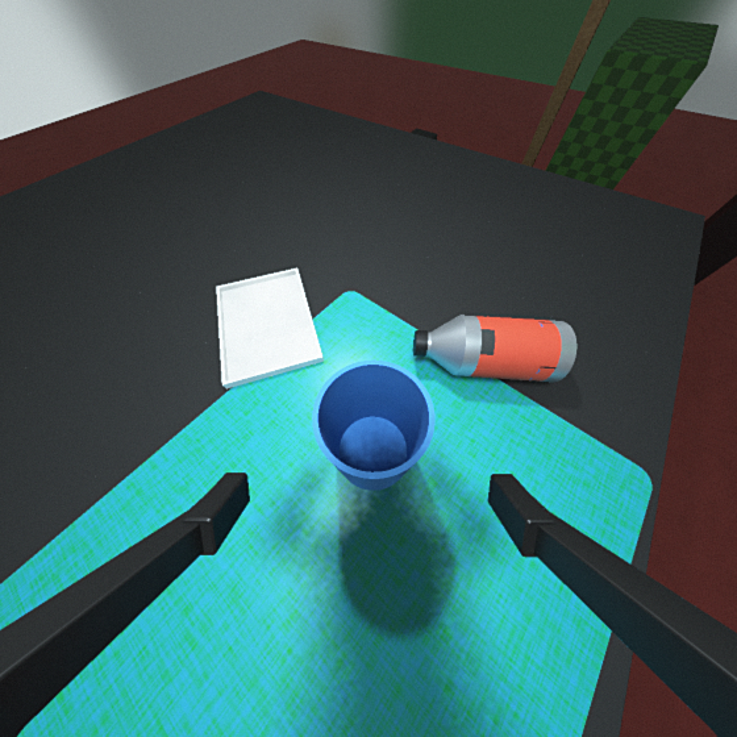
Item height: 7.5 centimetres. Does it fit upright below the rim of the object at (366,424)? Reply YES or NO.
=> YES
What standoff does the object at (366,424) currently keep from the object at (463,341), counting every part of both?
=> ~7.0 centimetres
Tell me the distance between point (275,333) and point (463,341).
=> ~23.8 centimetres
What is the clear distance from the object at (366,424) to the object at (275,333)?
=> ~8.7 centimetres
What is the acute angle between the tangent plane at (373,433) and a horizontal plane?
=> ~0°
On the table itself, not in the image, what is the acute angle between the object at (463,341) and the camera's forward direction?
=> ~84°
